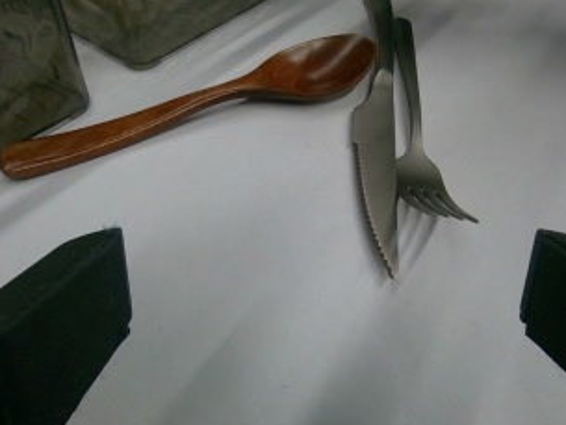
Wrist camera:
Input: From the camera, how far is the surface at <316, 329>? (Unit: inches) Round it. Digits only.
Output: 5
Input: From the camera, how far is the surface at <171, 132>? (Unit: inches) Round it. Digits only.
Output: 7
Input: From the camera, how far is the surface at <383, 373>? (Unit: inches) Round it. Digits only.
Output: 5
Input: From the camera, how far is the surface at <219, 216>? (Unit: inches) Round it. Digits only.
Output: 6
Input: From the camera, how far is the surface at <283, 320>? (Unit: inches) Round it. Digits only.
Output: 6
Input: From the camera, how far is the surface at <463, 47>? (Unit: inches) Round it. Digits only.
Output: 10
